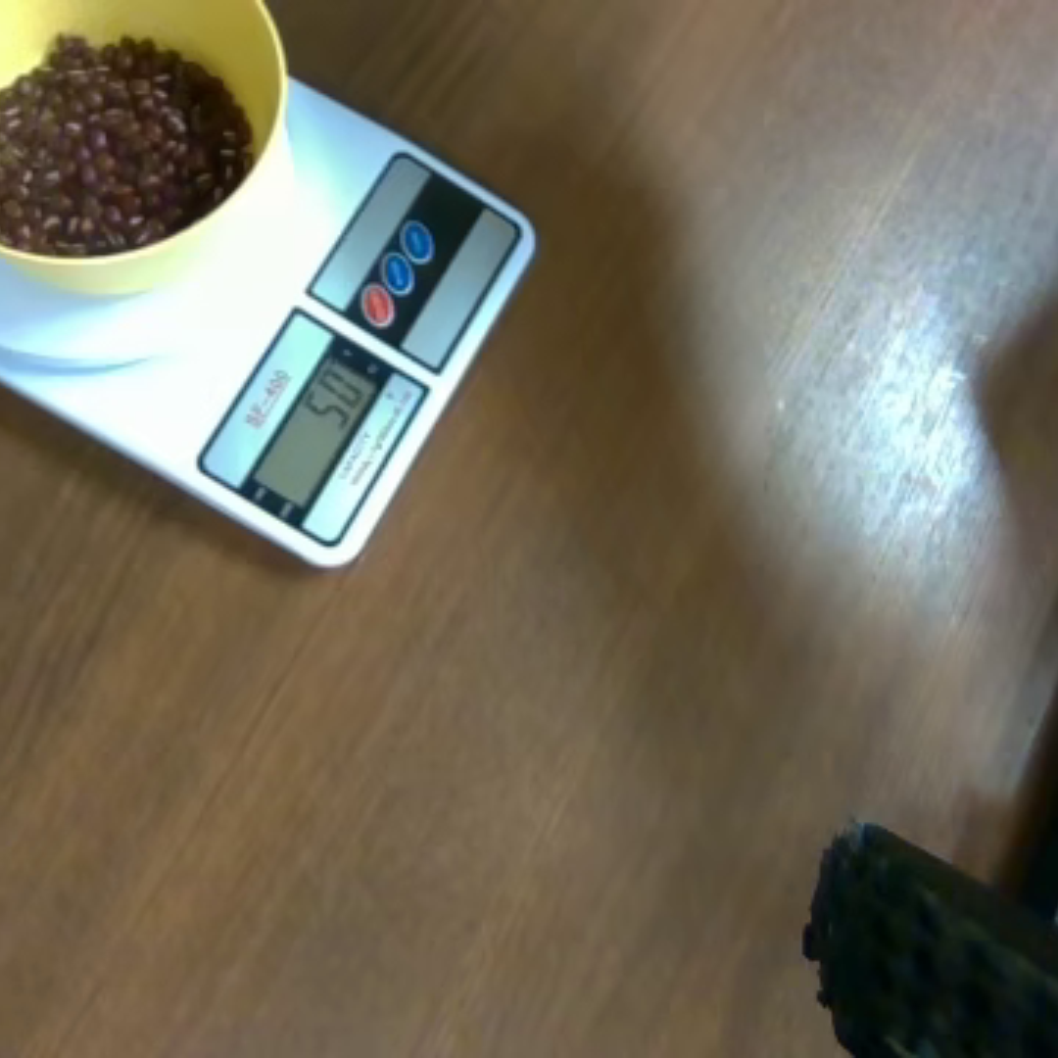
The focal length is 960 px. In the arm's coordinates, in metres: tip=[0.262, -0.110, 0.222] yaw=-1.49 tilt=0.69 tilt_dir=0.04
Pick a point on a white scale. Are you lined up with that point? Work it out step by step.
White scale: pixel (260, 377)
Where the gripper would land if lowered vertically: (365, 789)
Gap right in the image ~ -0.038 m
Gap up in the image ~ 0.138 m
Image right, in the arm's axes = (cos(yaw), sin(yaw)) = (cos(-1.49), sin(-1.49)) = (0.081, -0.997)
Image up, in the arm's axes = (-sin(yaw), cos(yaw)) = (0.997, 0.081)
Move = gap right * image right + gap up * image up = -0.038 * (0.081, -0.997) + 0.138 * (0.997, 0.081) = (0.135, 0.049) m
Target = tip + move = (0.262, -0.110) + (0.135, 0.049) = (0.397, -0.061) m
Distance to move = sqrt(0.135**2 + 0.049**2) = 0.144 m
Lined up (within 0.02 m)? 0.144 >= 0.02, so no
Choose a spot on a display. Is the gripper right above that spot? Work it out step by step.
Display: pixel (324, 415)
Where the gripper would land if lowered vertically: (365, 789)
Gap right in the image ~ -0.016 m
Gap up in the image ~ 0.126 m
Image right, in the arm's axes = (cos(yaw), sin(yaw)) = (cos(-1.49), sin(-1.49)) = (0.081, -0.997)
Image up, in the arm's axes = (-sin(yaw), cos(yaw)) = (0.997, 0.081)
Move = gap right * image right + gap up * image up = -0.016 * (0.081, -0.997) + 0.126 * (0.997, 0.081) = (0.124, 0.026) m
Target = tip + move = (0.262, -0.110) + (0.124, 0.026) = (0.386, -0.084) m
Distance to move = sqrt(0.124**2 + 0.026**2) = 0.127 m
Lined up (within 0.02 m)? 0.127 >= 0.02, so no
